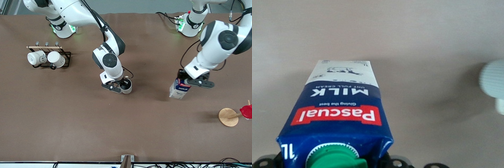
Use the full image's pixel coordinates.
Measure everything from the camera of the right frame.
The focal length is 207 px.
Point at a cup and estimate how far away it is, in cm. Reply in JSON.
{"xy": [499, 79], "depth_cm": 35.4}
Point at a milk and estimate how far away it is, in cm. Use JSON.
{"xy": [337, 114], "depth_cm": 13.2}
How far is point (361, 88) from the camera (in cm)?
17.8
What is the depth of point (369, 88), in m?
0.18
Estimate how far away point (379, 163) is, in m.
0.12
